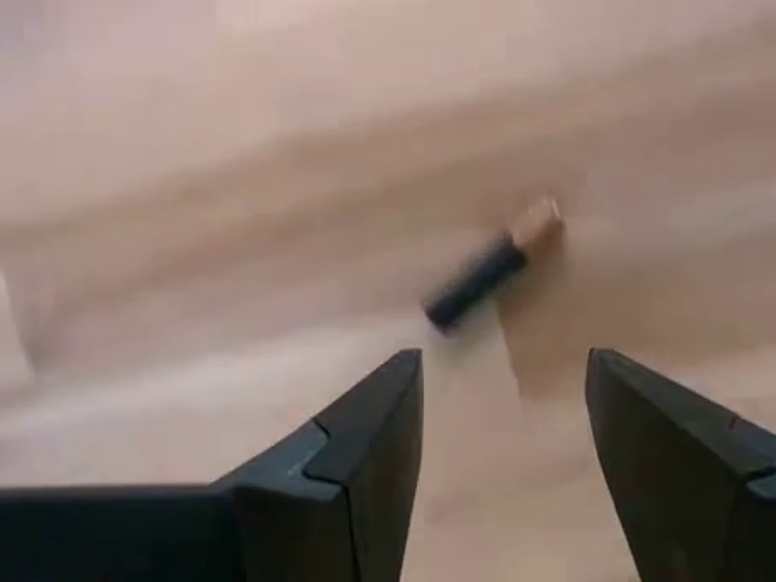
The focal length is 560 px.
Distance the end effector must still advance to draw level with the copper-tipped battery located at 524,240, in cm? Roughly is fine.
5 cm

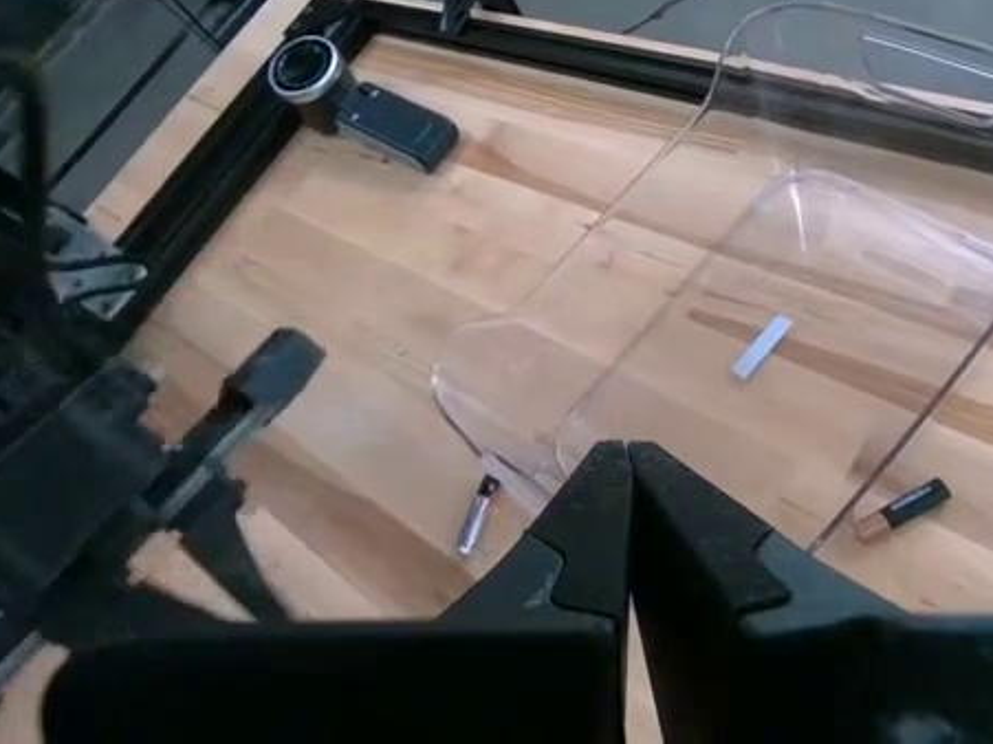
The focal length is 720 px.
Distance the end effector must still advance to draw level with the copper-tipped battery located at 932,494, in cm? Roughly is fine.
18 cm

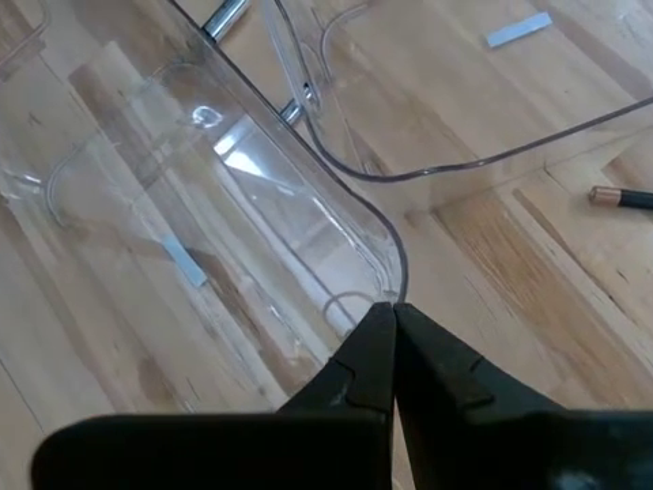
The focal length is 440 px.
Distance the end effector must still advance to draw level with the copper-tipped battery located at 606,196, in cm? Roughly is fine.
15 cm

